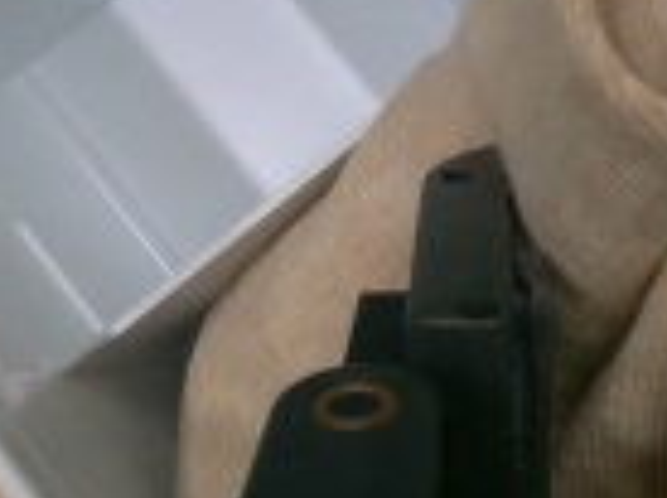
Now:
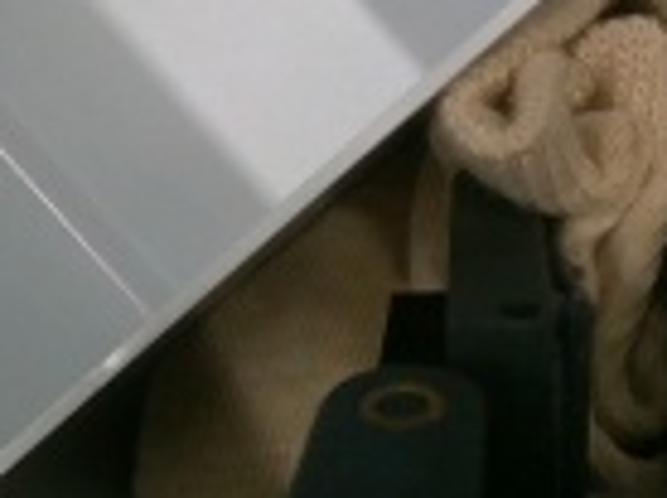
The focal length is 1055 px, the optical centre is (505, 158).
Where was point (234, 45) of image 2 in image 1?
[283, 128]
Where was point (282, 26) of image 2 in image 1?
[319, 115]
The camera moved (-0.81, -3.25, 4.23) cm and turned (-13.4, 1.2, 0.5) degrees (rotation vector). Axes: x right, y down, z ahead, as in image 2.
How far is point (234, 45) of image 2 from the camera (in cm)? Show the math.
Same point in image 1: (283, 128)
Lens distortion: small
Without the rotation = (283, 128) rotated by (13.4, -1.2, -0.5) degrees = (250, -124)
Parallax in y = -124 − 45 = -169 px
Pixels from centre = -124 − 158 = -282 px
Depth = (focal length × move down − pixels from centre × move ahead) ÷ parallax = (1055 × (-3.25) − (-282) × 4.23) ÷ (-169) = (-3428.75 − (-1192.86)) ÷ (-169) = -2235.89 ÷ (-169) = 13.2 cm
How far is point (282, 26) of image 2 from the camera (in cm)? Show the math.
Same point in image 1: (319, 115)
Lens distortion: small
Without the rotation = (319, 115) rotated by (13.4, -1.2, -0.5) degrees = (287, -138)
Parallax in y = -138 − 26 = -164 px
Pixels from centre = -138 − 158 = -296 px
Depth = (focal length × move down − pixels from centre × move ahead) ÷ parallax = (1055 × (-3.25) − (-296) × 4.23) ÷ (-164) = (-3428.75 − (-1252.08)) ÷ (-164) = -2176.67 ÷ (-164) = 13.3 cm
